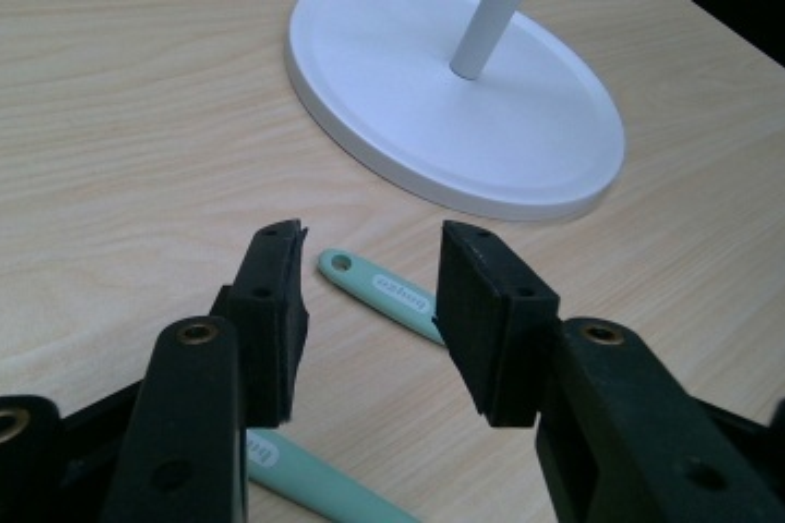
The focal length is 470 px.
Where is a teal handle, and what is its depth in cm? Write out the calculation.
Position in the image: (369, 282)
Opposite edges: (376, 307), (394, 275)
Span in the image = sqrt((394 - 376)^2 + (307 - 275)^2) = 37 px
Actual span: about 1.5 cm
Distance from the camera = focal length * actual span / span in the image = 470 * 1.5 / 37 = 19.1 cm
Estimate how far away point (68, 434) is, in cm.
6.4
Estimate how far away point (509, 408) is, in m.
0.086
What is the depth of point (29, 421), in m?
0.059
